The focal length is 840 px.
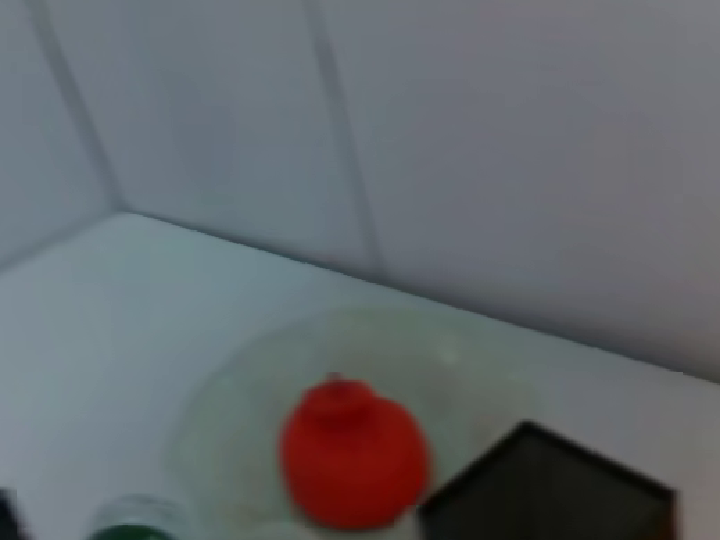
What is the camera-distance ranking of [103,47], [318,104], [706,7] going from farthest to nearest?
[103,47] > [318,104] > [706,7]

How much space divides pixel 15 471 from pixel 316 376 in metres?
0.223

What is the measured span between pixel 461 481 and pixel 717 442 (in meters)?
0.208

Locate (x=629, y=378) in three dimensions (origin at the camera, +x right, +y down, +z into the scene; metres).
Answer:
(0.175, 0.070, 0.555)

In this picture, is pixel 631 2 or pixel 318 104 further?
pixel 318 104

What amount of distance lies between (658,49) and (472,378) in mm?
239

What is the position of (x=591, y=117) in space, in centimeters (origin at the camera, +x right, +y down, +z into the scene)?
(14.0, -9.2, 51.3)

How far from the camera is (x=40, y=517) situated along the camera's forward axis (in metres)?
0.547

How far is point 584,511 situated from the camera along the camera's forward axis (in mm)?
358

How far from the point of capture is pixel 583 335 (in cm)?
61.1

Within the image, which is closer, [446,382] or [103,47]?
[446,382]

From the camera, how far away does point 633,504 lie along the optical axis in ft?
1.131

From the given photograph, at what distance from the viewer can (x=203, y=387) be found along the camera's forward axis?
60.2 cm

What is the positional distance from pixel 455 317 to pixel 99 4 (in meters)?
0.443

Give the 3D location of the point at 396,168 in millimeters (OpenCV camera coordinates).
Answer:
(28, -78, 649)

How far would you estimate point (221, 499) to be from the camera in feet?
1.708

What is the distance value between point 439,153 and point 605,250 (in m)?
0.138

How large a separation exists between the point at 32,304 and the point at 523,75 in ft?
1.732

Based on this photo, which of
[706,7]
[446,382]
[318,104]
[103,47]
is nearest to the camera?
[706,7]

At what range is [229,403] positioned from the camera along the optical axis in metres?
0.568

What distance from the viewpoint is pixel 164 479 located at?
1.809 feet

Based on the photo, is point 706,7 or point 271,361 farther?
point 271,361

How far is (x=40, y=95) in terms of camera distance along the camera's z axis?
3.070 ft
